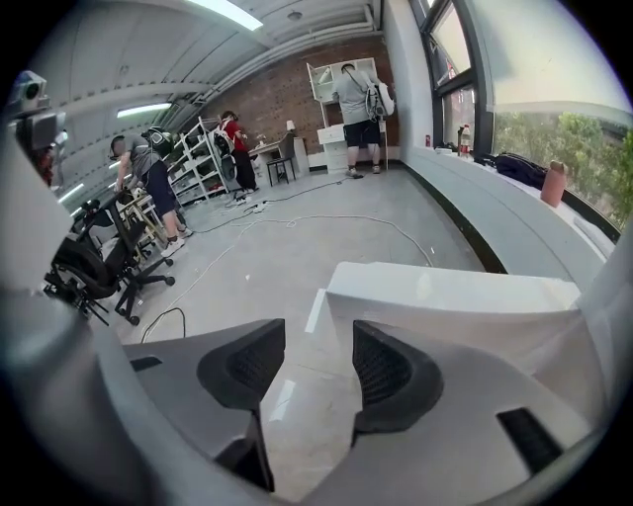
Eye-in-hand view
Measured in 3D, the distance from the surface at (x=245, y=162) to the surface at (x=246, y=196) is 0.58 m.
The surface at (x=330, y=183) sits 1.88 m from the camera.
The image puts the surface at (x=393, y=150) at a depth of 2.26 m.
